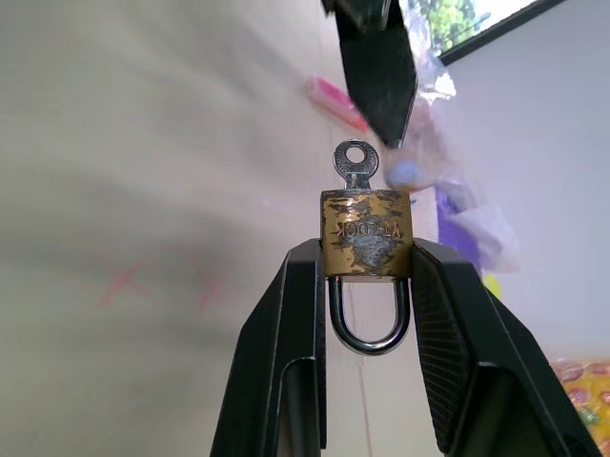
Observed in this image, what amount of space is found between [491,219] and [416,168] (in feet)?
0.423

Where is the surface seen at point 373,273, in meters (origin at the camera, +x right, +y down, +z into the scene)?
(0.018, 0.011, 0.092)

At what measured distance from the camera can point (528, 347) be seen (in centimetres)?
6.1

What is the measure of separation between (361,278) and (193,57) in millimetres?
246

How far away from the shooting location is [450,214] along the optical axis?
16.39 inches

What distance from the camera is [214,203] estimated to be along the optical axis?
23.8 cm

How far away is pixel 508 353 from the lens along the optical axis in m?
0.059

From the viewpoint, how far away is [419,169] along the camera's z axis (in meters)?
0.496

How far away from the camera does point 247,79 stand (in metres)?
0.329

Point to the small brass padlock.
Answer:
(366, 234)

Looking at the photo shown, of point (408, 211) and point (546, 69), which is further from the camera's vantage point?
point (546, 69)

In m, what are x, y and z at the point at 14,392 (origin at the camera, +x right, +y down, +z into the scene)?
(-0.097, 0.056, 0.127)

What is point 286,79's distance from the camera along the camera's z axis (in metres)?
0.389

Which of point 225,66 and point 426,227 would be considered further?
point 426,227

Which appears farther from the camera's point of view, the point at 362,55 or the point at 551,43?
the point at 551,43

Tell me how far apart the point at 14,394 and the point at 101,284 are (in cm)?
4.9

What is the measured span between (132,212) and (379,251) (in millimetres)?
140

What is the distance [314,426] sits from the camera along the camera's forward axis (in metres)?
0.063
